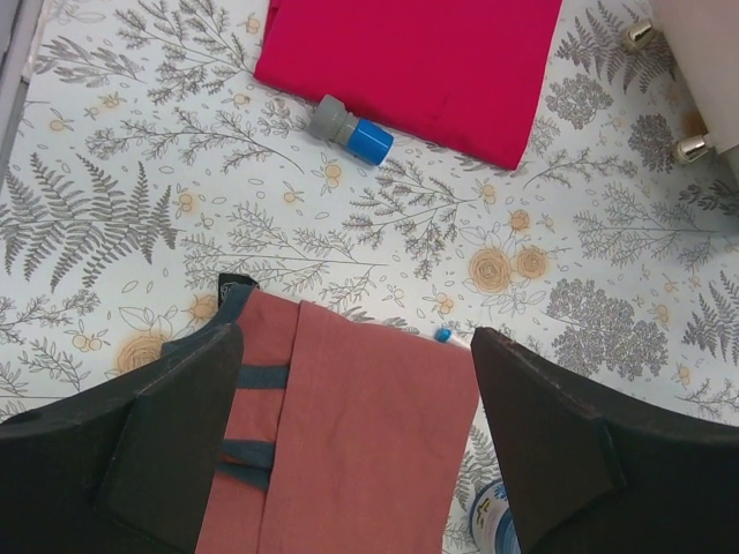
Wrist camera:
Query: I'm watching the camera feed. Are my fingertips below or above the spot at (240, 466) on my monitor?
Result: Above
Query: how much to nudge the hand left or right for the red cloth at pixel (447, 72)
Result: 0.074 meters right
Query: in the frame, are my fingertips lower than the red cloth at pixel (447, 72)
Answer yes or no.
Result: Yes
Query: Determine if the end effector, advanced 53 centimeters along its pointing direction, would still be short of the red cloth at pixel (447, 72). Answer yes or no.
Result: No
